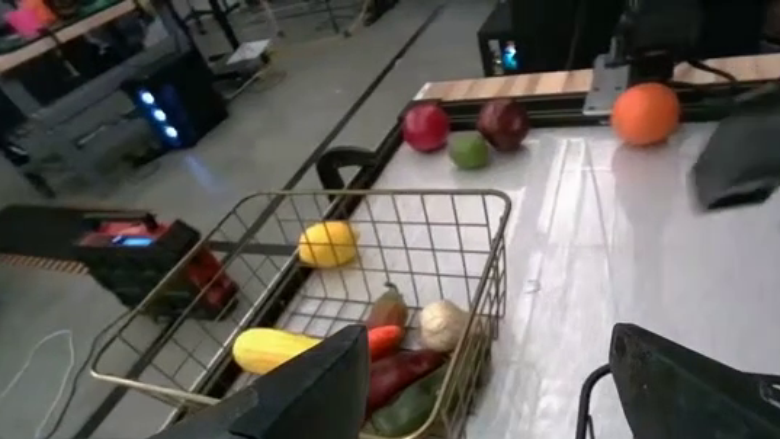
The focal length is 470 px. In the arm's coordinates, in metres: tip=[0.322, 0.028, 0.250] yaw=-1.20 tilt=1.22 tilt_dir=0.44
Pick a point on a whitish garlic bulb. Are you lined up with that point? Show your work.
Whitish garlic bulb: at (442, 323)
Going straight down, the gripper lands: below the picture
Gap right in the picture ≈ -0.056 m
Gap up in the picture ≈ 0.205 m
Picture right, in the arm's axes = (cos(yaw), sin(yaw)) = (cos(-1.20), sin(-1.20)) = (0.362, -0.932)
Picture up, in the arm's axes = (-sin(yaw), cos(yaw)) = (0.932, 0.362)
Move = gap right * picture right + gap up * picture up = -0.056 * (0.362, -0.932) + 0.205 * (0.932, 0.362) = (0.171, 0.126) m
Target = tip + move = (0.322, 0.028) + (0.171, 0.126) = (0.493, 0.154) m
Length of the move = sqrt(0.171^2 + 0.126^2) = 0.212 m
Lined up (within 0.02 m)? 0.212 >= 0.02, so no
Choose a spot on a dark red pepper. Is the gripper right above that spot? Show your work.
Dark red pepper: at (398, 374)
Going straight down, the gripper lands: below the picture
Gap right in the picture ≈ -0.089 m
Gap up in the picture ≈ 0.152 m
Picture right, in the arm's axes = (cos(yaw), sin(yaw)) = (cos(-1.20), sin(-1.20)) = (0.362, -0.932)
Picture up, in the arm's axes = (-sin(yaw), cos(yaw)) = (0.932, 0.362)
Move = gap right * picture right + gap up * picture up = -0.089 * (0.362, -0.932) + 0.152 * (0.932, 0.362) = (0.109, 0.138) m
Target = tip + move = (0.322, 0.028) + (0.109, 0.138) = (0.431, 0.166) m
Length of the move = sqrt(0.109^2 + 0.138^2) = 0.176 m
Lined up (within 0.02 m)? 0.176 >= 0.02, so no
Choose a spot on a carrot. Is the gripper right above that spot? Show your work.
Carrot: at (387, 339)
Going straight down, the gripper lands: below the picture
Gap right in the picture ≈ -0.101 m
Gap up in the picture ≈ 0.188 m
Picture right, in the arm's axes = (cos(yaw), sin(yaw)) = (cos(-1.20), sin(-1.20)) = (0.362, -0.932)
Picture up, in the arm's axes = (-sin(yaw), cos(yaw)) = (0.932, 0.362)
Move = gap right * picture right + gap up * picture up = -0.101 * (0.362, -0.932) + 0.188 * (0.932, 0.362) = (0.139, 0.162) m
Target = tip + move = (0.322, 0.028) + (0.139, 0.162) = (0.461, 0.190) m
Length of the move = sqrt(0.139^2 + 0.162^2) = 0.213 m
Lined up (within 0.02 m)? 0.213 >= 0.02, so no
